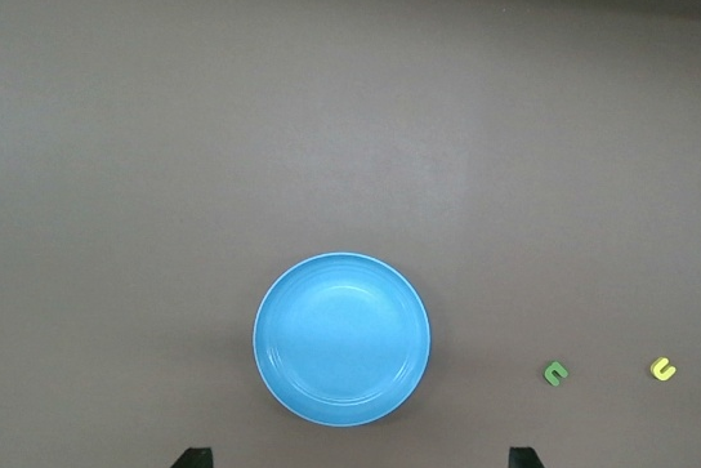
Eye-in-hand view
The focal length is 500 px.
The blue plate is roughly 20.1 centimeters across.
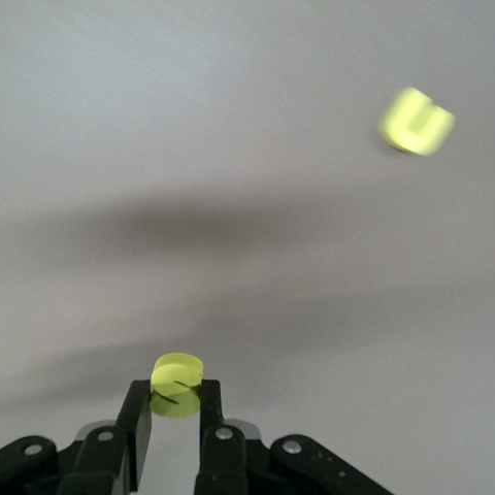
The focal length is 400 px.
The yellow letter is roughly 1.8 centimeters across.
